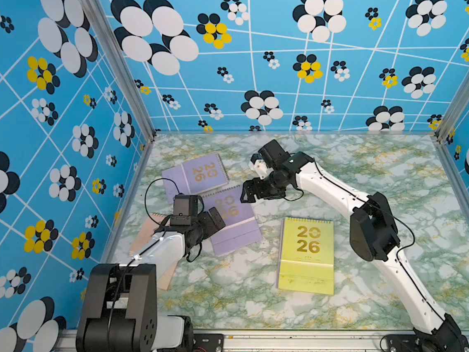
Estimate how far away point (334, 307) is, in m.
0.821
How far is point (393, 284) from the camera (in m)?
0.658
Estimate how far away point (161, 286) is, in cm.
85.9
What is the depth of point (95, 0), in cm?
85.4
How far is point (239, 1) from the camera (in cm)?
88.1
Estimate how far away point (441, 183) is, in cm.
107.8
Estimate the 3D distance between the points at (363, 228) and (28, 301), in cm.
75.1
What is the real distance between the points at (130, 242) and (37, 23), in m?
0.622
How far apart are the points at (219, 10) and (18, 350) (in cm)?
96.6
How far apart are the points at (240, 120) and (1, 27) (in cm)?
73.9
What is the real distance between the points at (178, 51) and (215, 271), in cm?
69.8
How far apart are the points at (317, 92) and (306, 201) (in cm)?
40.2
